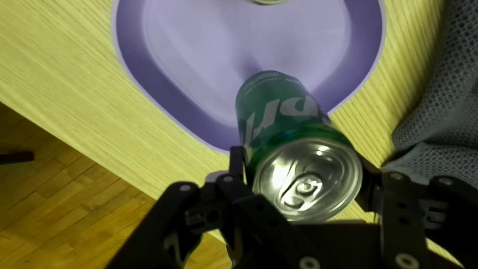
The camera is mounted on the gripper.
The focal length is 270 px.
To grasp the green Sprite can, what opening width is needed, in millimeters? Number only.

54

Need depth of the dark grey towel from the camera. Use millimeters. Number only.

279

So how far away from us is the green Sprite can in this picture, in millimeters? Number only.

136

